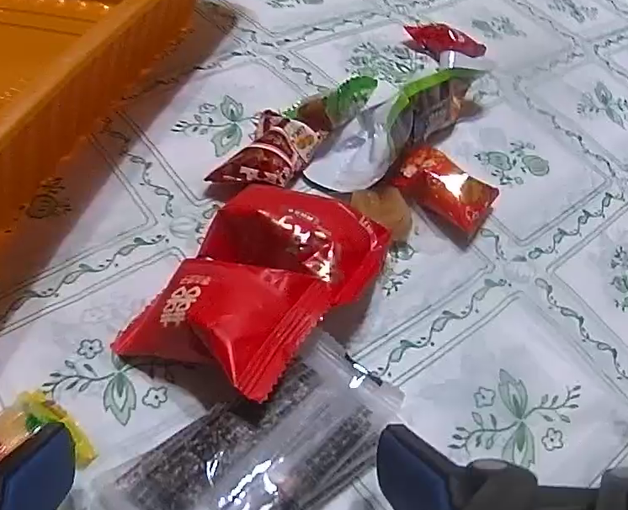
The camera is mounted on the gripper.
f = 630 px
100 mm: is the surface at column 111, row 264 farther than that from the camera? yes
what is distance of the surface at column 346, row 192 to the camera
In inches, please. around 10.1 in
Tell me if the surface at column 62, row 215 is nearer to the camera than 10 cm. no
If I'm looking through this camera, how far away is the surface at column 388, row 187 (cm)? around 24.7 cm
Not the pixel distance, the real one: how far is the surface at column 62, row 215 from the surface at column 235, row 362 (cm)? around 11.1 cm
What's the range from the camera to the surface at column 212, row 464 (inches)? around 6.1 in
